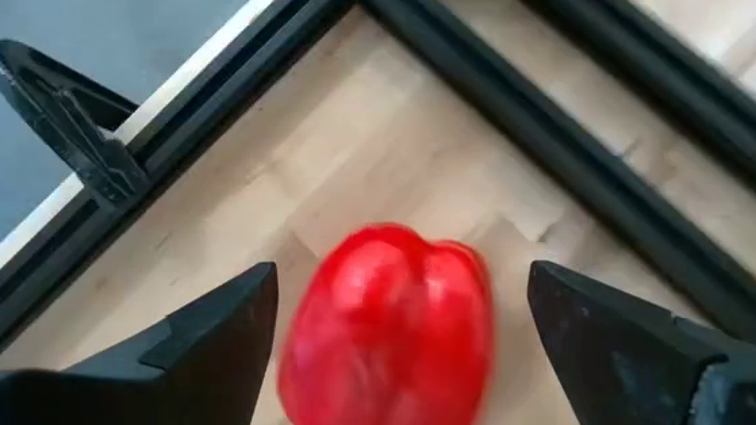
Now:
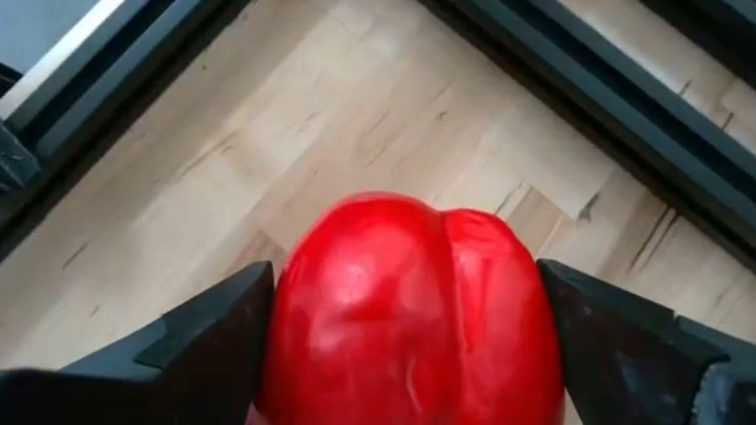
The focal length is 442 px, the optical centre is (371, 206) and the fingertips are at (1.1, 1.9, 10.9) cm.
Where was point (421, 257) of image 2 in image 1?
[404, 276]
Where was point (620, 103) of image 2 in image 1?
[571, 160]
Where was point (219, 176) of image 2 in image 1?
[267, 191]
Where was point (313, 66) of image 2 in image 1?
[341, 112]
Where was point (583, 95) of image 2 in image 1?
[541, 151]
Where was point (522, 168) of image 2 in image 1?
[495, 199]
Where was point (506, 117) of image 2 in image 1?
[486, 158]
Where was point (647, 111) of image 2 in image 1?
[593, 168]
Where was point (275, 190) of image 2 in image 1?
[306, 203]
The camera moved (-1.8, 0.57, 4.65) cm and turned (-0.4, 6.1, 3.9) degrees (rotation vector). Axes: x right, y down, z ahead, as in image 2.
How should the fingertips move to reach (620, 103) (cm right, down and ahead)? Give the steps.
In image 1: (571, 160)
Lens distortion: small
With the camera's turn undone = (571, 160) rotated by (0.4, -6.1, -3.9) degrees = (513, 147)
Disparity in x = 513 - 620 = -107 px
Pixels from centre = 513 - 371 = 142 px
Depth = (focal length * move right - pixels from centre * move ahead) / disparity = (442 * (-1.8) - 142 * 4.65) / (-107) = (-795.6 - 660.3) / (-107) = -1455.9 / (-107) = 13.6 cm
Right of the camera = (x - centre x) * depth / focal length = (620 - 371) * 13.6 / 442 = 7.7 cm
Down from the camera = (y - centre y) * depth / focal length = (103 - 206) * 13.6 / 442 = -3.2 cm
From the fingertips = (right, down, depth) - fingertips = (7.7, -3.2, 13.6) - (1.1, 1.9, 10.9) = (6.6, -5.1, 2.7) cm
Would closing now pinch that exact spot? no
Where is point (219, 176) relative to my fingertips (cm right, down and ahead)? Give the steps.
In image 1: (267, 191)
Lens distortion: small
With the camera's turn undone = (267, 191) rotated by (0.4, -6.1, -3.9) degrees = (215, 196)
Disparity in y = 196 - 176 = 20 px
Pixels from centre = 196 - 206 = -10 px
Depth = (focal length * move down - pixels from centre * move ahead) / disparity = (442 * 0.57 - (-10) * 4.65) / 20 = (251.94 - (-46.5)) / 20 = 298.44 / 20 = 14.9 cm
Right of the camera = (x - centre x) * depth / focal length = (219 - 371) * 14.9 / 442 = -5.1 cm
Down from the camera = (y - centre y) * depth / focal length = (176 - 206) * 14.9 / 442 = -1.0 cm
From the fingertips = (right, down, depth) - fingertips = (-5.1, -1.0, 14.9) - (1.1, 1.9, 10.9) = (-6.2, -2.9, 4.0) cm
Would closing now pinch that exact spot? no
